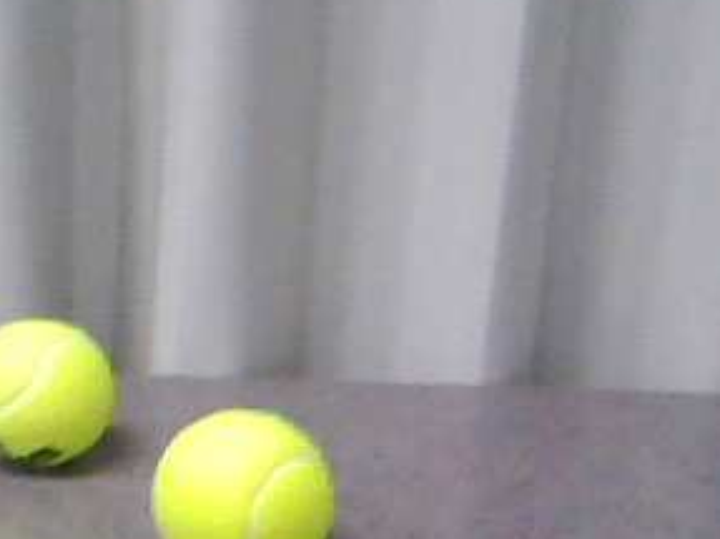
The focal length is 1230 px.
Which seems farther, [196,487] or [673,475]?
[673,475]

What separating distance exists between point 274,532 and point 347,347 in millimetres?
291

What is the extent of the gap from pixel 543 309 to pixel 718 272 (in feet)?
0.319

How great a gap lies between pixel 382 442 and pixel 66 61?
0.854ft

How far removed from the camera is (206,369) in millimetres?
691

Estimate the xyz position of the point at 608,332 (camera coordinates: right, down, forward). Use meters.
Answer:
(0.143, 0.037, 0.740)

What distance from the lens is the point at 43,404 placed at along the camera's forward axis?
518 millimetres

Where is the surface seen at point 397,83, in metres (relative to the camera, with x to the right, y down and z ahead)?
(0.019, -0.099, 0.675)

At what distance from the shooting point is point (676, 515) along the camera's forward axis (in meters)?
0.559

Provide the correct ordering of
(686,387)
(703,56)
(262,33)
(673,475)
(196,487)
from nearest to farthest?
(196,487), (673,475), (262,33), (703,56), (686,387)

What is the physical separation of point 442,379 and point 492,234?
0.292 feet

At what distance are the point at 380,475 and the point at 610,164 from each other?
0.247 metres

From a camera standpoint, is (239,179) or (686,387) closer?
(239,179)

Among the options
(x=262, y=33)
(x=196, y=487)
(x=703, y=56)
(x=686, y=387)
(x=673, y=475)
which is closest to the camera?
(x=196, y=487)

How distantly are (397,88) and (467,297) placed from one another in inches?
4.81

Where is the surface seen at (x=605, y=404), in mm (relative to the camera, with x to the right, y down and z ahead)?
(135, 75, 699)

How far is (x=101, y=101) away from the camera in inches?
26.05

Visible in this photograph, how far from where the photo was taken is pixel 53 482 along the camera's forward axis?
1.733 ft

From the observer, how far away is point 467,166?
2.241 feet

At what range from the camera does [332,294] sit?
0.708 m

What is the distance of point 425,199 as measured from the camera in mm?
690

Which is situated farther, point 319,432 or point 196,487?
point 319,432

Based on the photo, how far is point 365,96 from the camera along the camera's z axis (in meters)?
0.679
